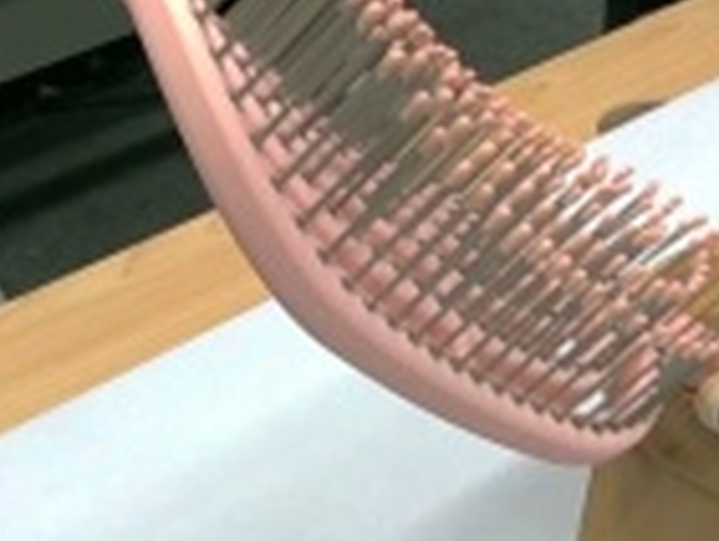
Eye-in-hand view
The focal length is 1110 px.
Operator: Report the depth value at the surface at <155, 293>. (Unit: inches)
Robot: 16.9 inches.
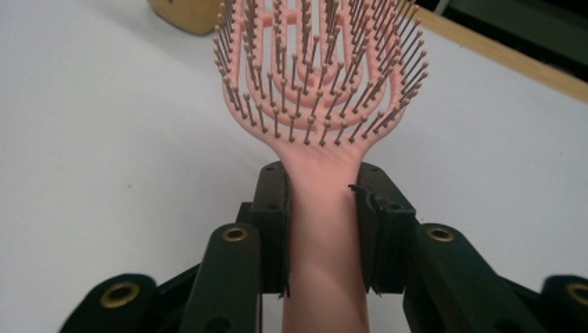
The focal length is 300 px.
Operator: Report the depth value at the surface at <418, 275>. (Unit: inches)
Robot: 2.7 inches.
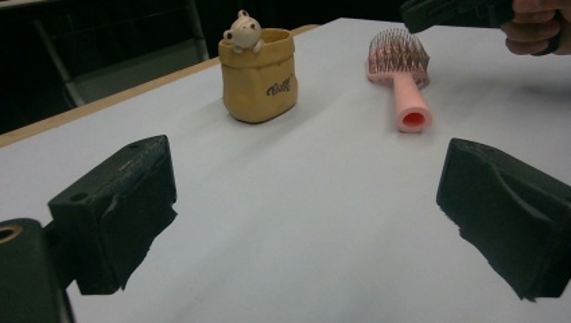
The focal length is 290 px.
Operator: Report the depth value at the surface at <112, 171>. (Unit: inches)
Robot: 2.9 inches.
